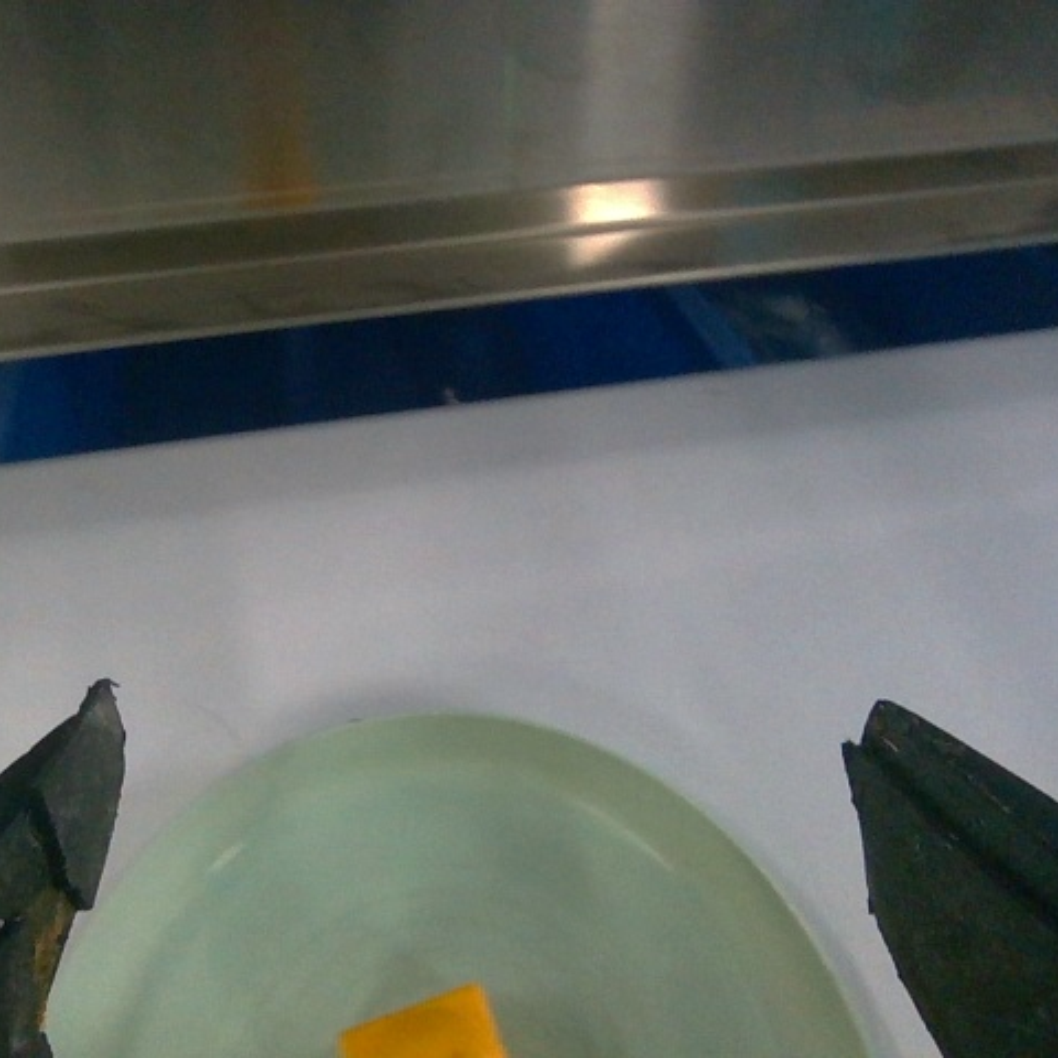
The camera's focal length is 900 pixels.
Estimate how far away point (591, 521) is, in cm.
28.4
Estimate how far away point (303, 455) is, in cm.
29.5
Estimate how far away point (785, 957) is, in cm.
20.1
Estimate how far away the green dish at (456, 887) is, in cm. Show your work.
True span: about 15.1 cm
Edge pixels: (117, 887), (770, 887)
Span in the image = 770 - 117 = 653 px
Distance from the camera = focal length * true span / span in the image = 900 * 15.1 / 653 = 20.8 cm
